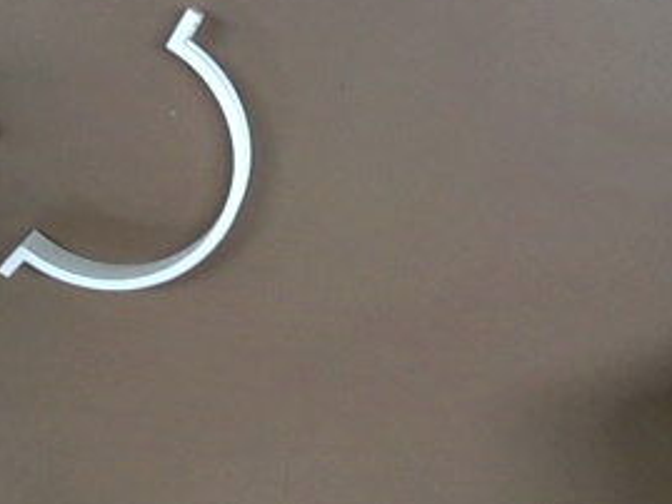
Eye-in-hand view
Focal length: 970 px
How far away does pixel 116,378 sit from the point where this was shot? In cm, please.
Its depth is about 61.6 centimetres.
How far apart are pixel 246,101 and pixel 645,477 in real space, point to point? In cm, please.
Straight line: 35.0 centimetres.
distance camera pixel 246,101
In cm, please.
Around 56.4 centimetres.
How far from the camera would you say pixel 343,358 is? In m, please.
Somewhere near 0.612 metres.
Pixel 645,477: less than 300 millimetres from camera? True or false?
False
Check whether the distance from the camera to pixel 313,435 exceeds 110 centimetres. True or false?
False
